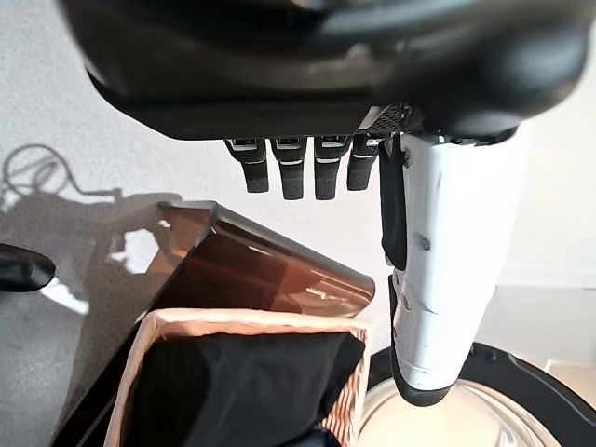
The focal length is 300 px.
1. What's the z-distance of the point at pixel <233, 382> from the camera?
Looking through the camera, the point at pixel <233, 382> is about 23.6 cm away.
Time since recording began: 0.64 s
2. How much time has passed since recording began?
0.64 s have passed since recording began.
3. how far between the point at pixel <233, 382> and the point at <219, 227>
A string stretched from the point at pixel <233, 382> to the point at <219, 227> would measure 13.4 cm.
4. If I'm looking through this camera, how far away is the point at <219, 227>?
The distance between the camera and the point at <219, 227> comes out to 28.4 cm.
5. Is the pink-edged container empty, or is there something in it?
Something is in it
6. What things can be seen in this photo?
A black and white robot hand, a shiny brown see-through object, a pink-edged container with dark material in it, and a round object with a black rim.
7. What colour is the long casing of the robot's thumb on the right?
White with black parts
